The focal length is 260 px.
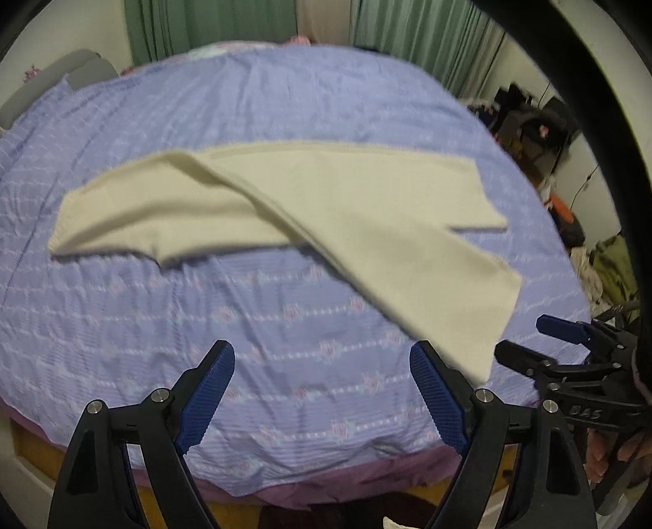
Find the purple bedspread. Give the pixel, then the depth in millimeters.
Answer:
[250,338], 299 millimeters

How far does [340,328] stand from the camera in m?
0.317

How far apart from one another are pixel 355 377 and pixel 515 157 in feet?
8.479

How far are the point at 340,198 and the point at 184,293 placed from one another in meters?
0.282

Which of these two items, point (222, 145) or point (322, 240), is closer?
point (322, 240)

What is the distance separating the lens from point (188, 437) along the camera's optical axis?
0.198 feet

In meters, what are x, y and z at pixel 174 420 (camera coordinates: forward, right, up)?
(0.061, -0.048, -0.049)

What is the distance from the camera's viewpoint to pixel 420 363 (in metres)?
0.103

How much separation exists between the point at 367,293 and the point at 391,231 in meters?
0.116

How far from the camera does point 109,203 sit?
1.190 ft

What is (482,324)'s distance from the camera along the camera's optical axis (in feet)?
1.102

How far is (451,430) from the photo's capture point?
0.220 feet

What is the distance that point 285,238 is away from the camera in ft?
1.200

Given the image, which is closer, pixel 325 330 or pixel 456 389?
pixel 456 389

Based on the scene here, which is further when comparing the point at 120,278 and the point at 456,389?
the point at 120,278

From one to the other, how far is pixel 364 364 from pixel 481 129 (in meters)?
0.950

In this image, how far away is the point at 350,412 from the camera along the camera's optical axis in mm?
271

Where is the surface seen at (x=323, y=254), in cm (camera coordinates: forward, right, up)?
(35.7, -0.4, 1.3)
